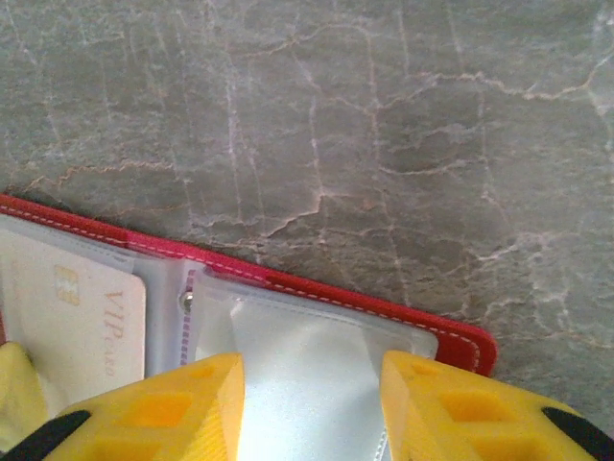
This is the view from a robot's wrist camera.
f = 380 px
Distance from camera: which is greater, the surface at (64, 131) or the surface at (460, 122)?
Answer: The surface at (64, 131) is deeper.
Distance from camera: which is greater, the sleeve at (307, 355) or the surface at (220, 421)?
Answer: The sleeve at (307, 355) is deeper.
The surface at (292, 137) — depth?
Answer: That's 9.0 centimetres.
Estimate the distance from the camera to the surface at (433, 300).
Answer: It's roughly 9.0 centimetres from the lens.
